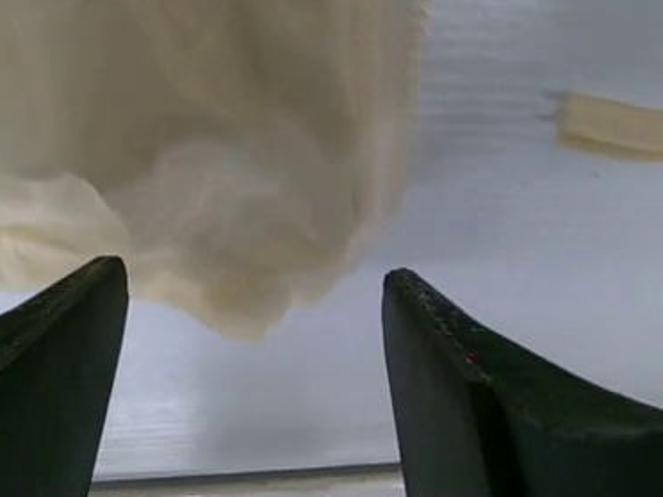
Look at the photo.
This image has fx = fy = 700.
The range from the camera to point (34, 262) is 0.164 m.
Measured point to point, point (549, 415) and point (143, 448) are 0.208 m apart.
Comparing point (43, 344) and point (392, 455), the more distant object is point (392, 455).
The camera is separated from point (608, 0) by 0.134 m.
The estimated depth of point (111, 232) from the camera is 0.157 m.
